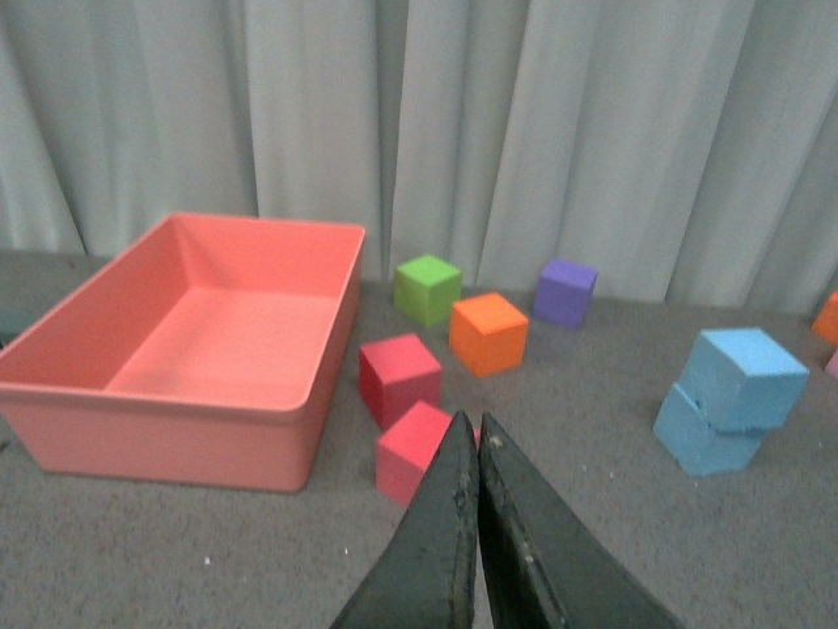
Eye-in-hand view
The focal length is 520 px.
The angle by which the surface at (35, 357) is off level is 88 deg.
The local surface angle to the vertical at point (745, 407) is 1 deg.
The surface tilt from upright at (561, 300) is 1 deg.
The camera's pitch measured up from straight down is 58 deg.
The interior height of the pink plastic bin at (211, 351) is 0.100 metres.
